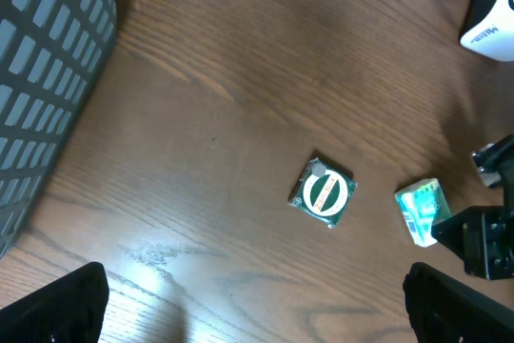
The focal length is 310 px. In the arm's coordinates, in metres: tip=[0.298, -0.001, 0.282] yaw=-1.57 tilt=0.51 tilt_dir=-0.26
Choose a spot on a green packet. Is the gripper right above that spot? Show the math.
Green packet: at (324, 190)
Where the gripper would land: (219, 207)
Gap right in the picture ≈ 0.125 m
Gap up in the picture ≈ 0.023 m
Picture right, in the arm's axes = (cos(yaw), sin(yaw)) = (cos(-1.57), sin(-1.57)) = (0.001, -1.000)
Picture up, in the arm's axes = (-sin(yaw), cos(yaw)) = (1.000, 0.001)
Move = gap right × picture right + gap up × picture up = 0.125 × (0.001, -1.000) + 0.023 × (1.000, 0.001) = (0.023, -0.125) m
Goal = tip + move = (0.298, -0.001) + (0.023, -0.125) = (0.321, -0.126) m
Length of the move = √(0.023² + (-0.125)²) = 0.127 m
Lined up (within 0.02 m)? 0.127 ≥ 0.02, so no
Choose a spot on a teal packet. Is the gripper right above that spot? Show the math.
Teal packet: at (421, 199)
Where the gripper would land: (219, 207)
Gap right in the picture ≈ 0.250 m
Gap up in the picture ≈ 0.011 m
Picture right, in the arm's axes = (cos(yaw), sin(yaw)) = (cos(-1.57), sin(-1.57)) = (0.001, -1.000)
Picture up, in the arm's axes = (-sin(yaw), cos(yaw)) = (1.000, 0.001)
Move = gap right × picture right + gap up × picture up = 0.250 × (0.001, -1.000) + 0.011 × (1.000, 0.001) = (0.011, -0.250) m
Goal = tip + move = (0.298, -0.001) + (0.011, -0.250) = (0.309, -0.251) m
Length of the move = √(0.011² + (-0.250)²) = 0.250 m
Lined up (within 0.02 m)? 0.250 ≥ 0.02, so no
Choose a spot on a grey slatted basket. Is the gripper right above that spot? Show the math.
Grey slatted basket: at (29, 47)
Where the gripper would land: (219, 207)
Gap right in the picture ≈ -0.137 m
Gap up in the picture ≈ 0.123 m
Picture right, in the arm's axes = (cos(yaw), sin(yaw)) = (cos(-1.57), sin(-1.57)) = (0.001, -1.000)
Picture up, in the arm's axes = (-sin(yaw), cos(yaw)) = (1.000, 0.001)
Move = gap right × picture right + gap up × picture up = -0.137 × (0.001, -1.000) + 0.123 × (1.000, 0.001) = (0.123, 0.137) m
Goal = tip + move = (0.298, -0.001) + (0.123, 0.137) = (0.421, 0.136) m
Length of the move = √(0.123² + 0.137²) = 0.184 m
Lined up (within 0.02 m)? 0.184 ≥ 0.02, so no
